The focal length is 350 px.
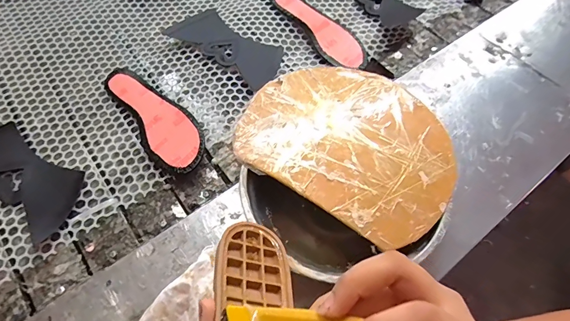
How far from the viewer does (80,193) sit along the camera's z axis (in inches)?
18.38

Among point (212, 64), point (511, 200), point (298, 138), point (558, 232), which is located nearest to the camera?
point (298, 138)

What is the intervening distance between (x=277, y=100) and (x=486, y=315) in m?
1.074

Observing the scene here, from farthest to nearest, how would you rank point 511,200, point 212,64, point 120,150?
point 212,64 > point 120,150 > point 511,200

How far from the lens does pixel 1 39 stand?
0.603 meters

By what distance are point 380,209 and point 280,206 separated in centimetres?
12.7

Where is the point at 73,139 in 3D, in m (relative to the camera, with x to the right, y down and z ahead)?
(-0.306, -0.031, 0.513)

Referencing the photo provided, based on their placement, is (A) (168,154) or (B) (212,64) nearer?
(A) (168,154)

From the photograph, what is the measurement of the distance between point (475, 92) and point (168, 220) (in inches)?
18.58

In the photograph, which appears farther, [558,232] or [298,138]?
[558,232]

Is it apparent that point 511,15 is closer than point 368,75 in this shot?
No

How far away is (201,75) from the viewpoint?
1.824 feet

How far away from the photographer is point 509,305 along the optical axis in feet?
3.596

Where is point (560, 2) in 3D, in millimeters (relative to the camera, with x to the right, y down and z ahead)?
(500, -286, 642)

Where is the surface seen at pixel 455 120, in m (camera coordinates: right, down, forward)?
(0.241, -0.056, 0.500)

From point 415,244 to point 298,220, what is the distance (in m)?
0.137

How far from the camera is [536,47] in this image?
1.920 ft

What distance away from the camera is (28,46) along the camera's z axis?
1.959ft

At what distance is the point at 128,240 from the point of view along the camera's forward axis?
0.440m

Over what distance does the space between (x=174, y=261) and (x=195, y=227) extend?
4.5 cm

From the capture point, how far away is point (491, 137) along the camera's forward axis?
48.8 cm

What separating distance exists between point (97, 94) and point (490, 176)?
58.0cm

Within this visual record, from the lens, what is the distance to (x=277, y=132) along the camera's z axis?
1.333 feet
